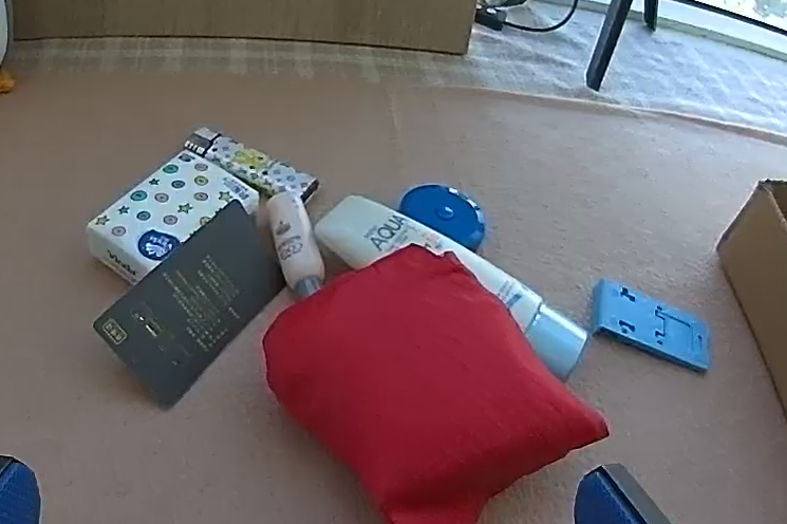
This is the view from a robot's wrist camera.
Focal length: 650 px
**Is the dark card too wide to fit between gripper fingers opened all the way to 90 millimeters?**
nope

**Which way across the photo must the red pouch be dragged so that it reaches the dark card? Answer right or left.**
left

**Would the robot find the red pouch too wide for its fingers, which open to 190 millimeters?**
nope

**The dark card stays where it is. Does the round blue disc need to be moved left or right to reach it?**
left

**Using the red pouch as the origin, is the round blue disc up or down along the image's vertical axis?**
up

